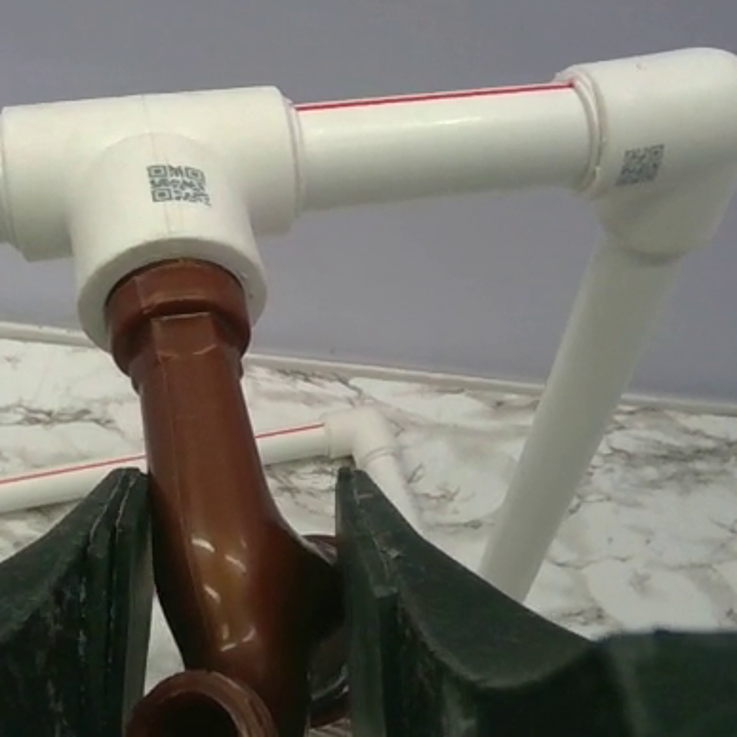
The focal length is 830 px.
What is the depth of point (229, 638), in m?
0.115
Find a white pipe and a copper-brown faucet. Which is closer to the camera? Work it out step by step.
White pipe: at (408, 147), depth ≈ 18.6 cm
Copper-brown faucet: at (250, 595), depth ≈ 11.8 cm
Depths: 11.8 < 18.6
Answer: copper-brown faucet
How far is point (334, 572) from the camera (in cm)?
13.2
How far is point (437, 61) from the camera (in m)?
0.481
